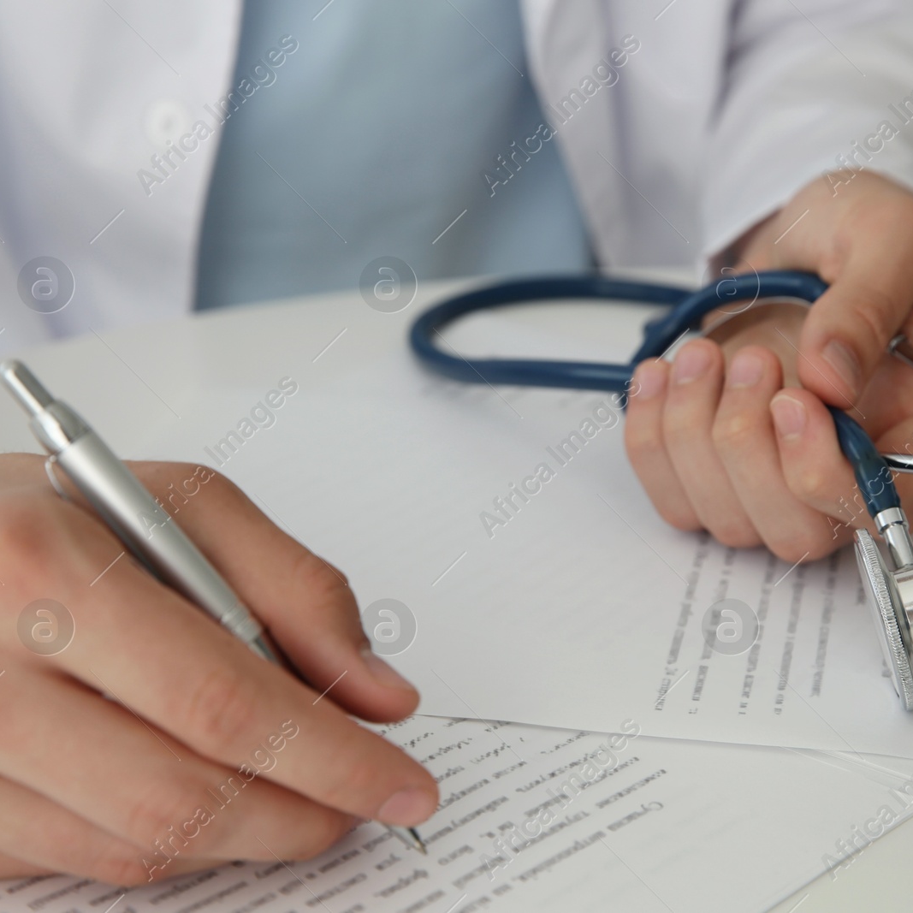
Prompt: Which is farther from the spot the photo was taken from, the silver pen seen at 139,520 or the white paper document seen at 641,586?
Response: white paper document

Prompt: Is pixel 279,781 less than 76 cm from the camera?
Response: Yes

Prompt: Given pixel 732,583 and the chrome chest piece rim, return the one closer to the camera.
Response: chrome chest piece rim

